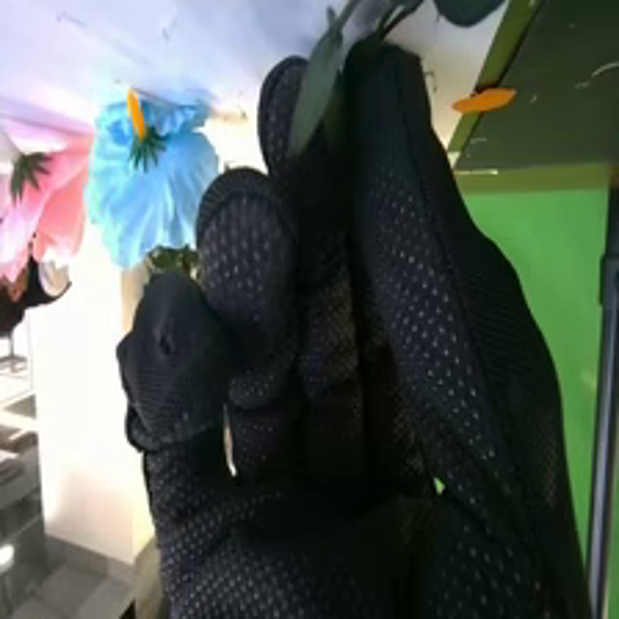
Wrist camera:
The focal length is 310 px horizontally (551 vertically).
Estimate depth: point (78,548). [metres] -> 3.0 metres
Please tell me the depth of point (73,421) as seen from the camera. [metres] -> 2.9 metres
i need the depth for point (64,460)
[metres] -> 3.0 metres
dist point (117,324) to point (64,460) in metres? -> 1.0 metres
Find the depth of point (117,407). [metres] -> 2.8 metres
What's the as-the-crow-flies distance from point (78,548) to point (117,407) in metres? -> 1.0 metres
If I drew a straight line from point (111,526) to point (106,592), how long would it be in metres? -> 0.3 metres
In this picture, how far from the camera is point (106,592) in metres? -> 2.8 metres
